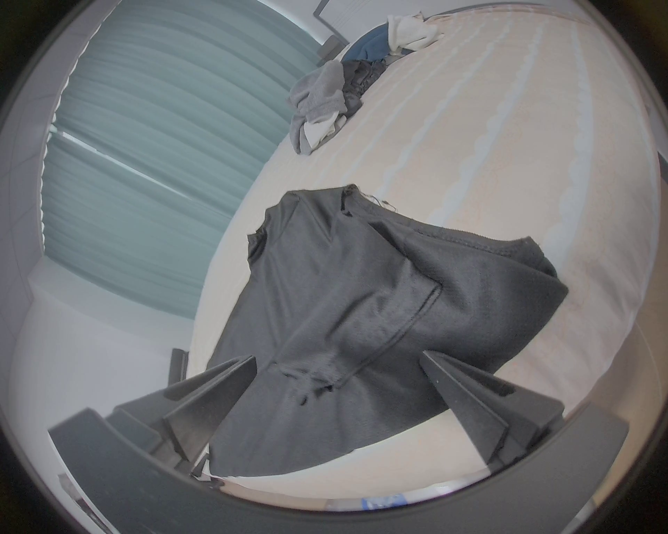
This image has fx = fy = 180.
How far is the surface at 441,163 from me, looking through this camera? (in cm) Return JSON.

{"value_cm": 12.8}

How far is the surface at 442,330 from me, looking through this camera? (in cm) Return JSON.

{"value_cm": 9.0}

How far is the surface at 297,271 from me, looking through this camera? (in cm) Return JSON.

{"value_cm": 22.4}

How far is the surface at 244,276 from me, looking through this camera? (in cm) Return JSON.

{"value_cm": 40.1}

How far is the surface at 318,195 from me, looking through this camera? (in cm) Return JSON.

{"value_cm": 24.4}

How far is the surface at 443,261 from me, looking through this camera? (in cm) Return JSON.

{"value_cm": 10.3}

